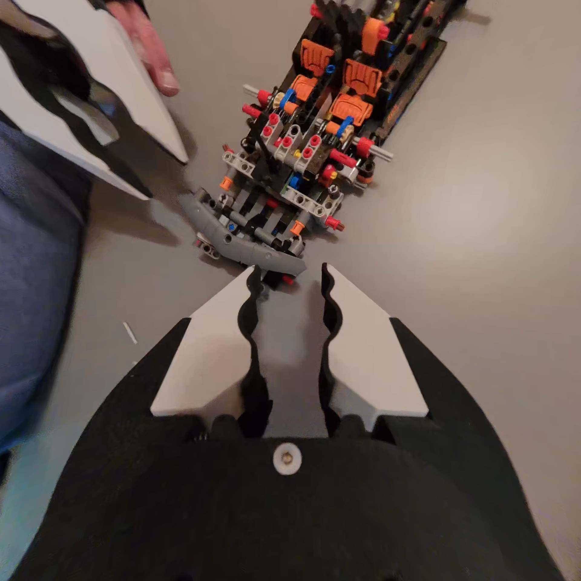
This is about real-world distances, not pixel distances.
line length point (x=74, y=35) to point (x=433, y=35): 8 in
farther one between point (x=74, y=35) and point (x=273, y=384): point (x=273, y=384)
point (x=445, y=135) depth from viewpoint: 6 in
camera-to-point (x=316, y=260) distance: 7 in
